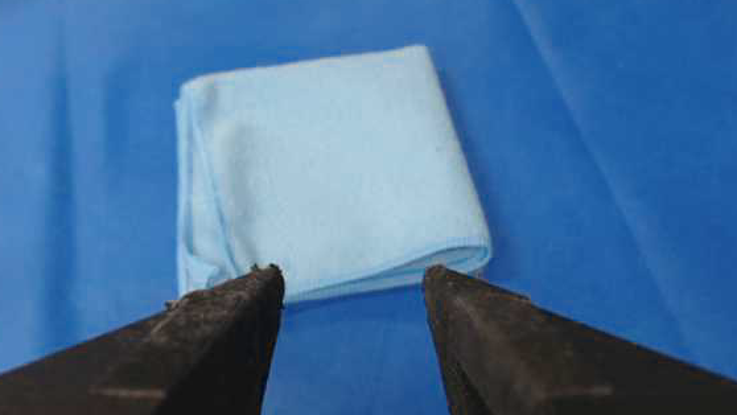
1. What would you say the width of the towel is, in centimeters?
14.8 centimeters
